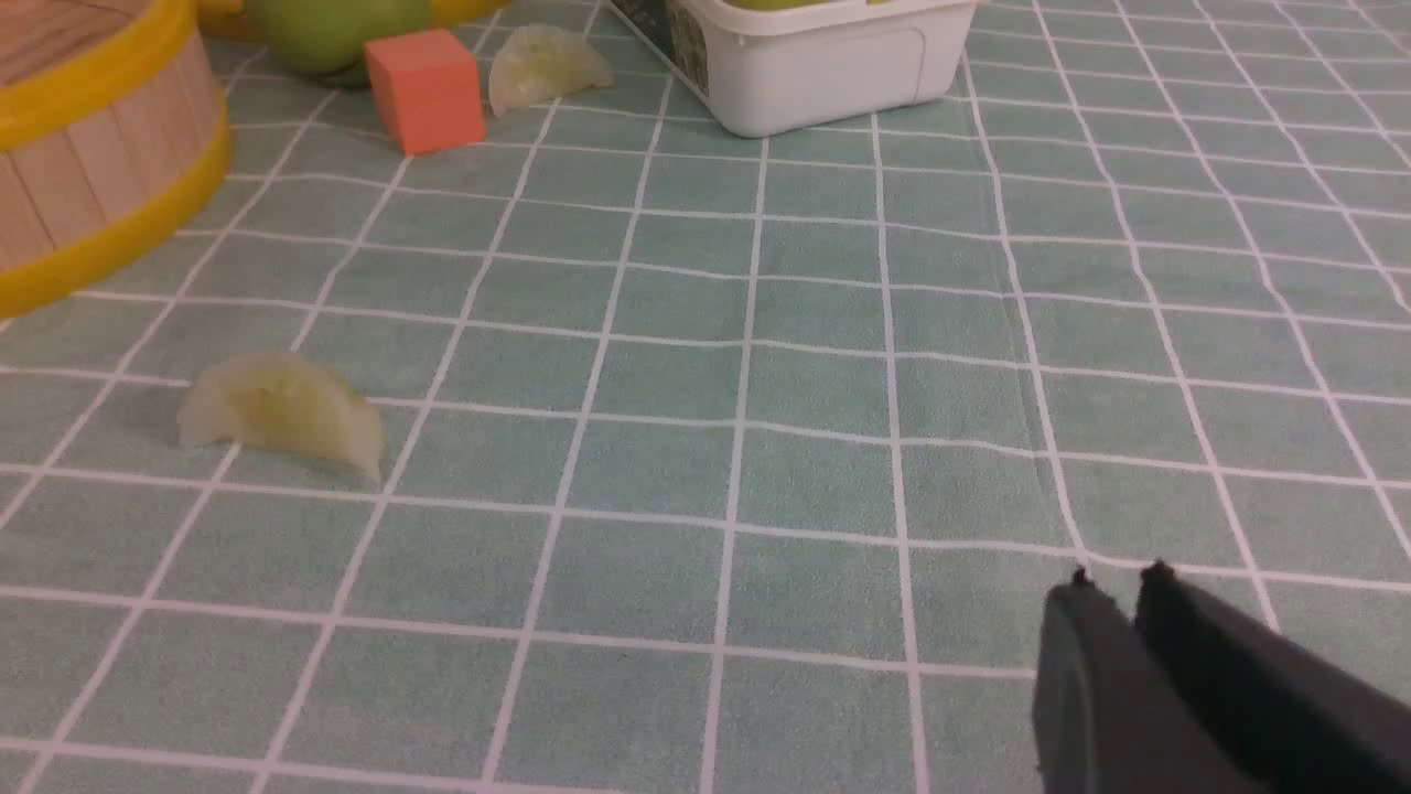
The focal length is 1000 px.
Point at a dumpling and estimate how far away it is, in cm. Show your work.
Location: (282, 409)
Endpoints: (278, 451), (299, 355)
Apparent size = √((299 - 278)² + (451 - 355)²) = 98 px
Real size ≈ 3.0 cm
Distance from the camera = focal length · real size / apparent size = 1000 · 3.0 / 98 = 30.6 cm
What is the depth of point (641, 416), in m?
0.315
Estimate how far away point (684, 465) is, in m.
0.300
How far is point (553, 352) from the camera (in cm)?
33.6
